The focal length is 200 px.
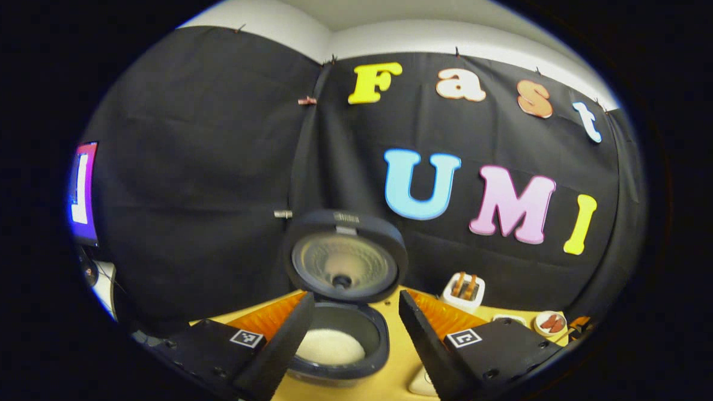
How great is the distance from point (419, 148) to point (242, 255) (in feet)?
3.282

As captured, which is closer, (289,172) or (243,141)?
(243,141)

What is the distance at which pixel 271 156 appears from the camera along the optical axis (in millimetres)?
879

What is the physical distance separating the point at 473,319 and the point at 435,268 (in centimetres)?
74.4

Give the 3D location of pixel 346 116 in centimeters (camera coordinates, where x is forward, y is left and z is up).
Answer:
(96.2, 5.3, 52.5)

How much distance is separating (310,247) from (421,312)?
25.1 cm

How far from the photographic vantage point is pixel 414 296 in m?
0.123

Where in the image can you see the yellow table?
(387, 394)

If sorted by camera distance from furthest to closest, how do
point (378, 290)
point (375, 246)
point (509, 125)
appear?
point (509, 125), point (378, 290), point (375, 246)

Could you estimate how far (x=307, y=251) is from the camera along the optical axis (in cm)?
32.3

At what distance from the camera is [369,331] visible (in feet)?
1.009

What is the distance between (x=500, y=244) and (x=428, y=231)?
32.4 cm

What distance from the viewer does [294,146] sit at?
38.82 inches

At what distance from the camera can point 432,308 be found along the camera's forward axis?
102 mm

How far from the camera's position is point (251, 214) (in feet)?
2.705

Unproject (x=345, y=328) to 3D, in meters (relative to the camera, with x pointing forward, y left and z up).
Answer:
(0.347, 0.025, -0.331)

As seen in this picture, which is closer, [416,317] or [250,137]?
[416,317]

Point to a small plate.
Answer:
[551,323]

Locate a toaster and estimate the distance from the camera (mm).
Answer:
[463,290], 443 mm

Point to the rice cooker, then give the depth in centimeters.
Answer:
(339, 340), 33.1 centimeters

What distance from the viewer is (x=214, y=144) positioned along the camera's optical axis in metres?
0.617
